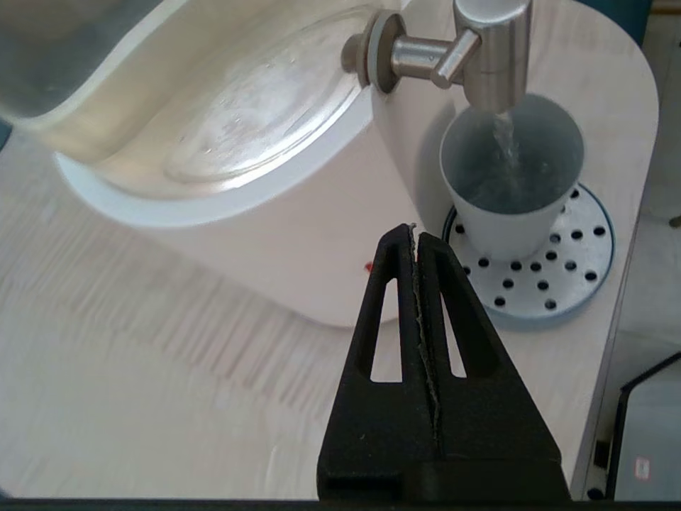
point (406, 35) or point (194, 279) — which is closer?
point (406, 35)

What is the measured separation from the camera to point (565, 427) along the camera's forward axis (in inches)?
12.86

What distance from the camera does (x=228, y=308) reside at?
0.489m

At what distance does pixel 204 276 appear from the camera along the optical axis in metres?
0.515

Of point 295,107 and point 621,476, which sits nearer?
point 295,107

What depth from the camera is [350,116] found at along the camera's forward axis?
0.197 meters

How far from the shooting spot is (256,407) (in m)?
0.428

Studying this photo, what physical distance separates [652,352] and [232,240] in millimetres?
1060

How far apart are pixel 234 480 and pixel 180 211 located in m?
0.297

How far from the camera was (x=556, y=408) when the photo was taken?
333 mm

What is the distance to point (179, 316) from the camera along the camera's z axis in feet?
1.677

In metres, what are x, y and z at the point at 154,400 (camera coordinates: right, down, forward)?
(-0.191, 0.150, 0.484)

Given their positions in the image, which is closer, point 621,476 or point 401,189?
point 401,189

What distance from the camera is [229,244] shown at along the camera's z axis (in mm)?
226

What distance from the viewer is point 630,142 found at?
1.263 ft

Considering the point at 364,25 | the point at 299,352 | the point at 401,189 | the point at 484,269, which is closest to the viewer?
the point at 364,25

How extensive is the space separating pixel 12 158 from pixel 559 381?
817mm

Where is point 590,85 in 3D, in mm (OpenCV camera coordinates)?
(234, -159, 417)

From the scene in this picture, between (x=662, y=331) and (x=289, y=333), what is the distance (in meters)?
0.920

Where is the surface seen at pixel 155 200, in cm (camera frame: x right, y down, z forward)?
(-8.5, -2.5, 21.8)

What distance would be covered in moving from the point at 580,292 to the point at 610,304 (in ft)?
0.169

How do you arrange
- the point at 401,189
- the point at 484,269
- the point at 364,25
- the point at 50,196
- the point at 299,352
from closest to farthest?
the point at 364,25 → the point at 401,189 → the point at 484,269 → the point at 299,352 → the point at 50,196

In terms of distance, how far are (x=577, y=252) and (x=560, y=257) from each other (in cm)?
1.2
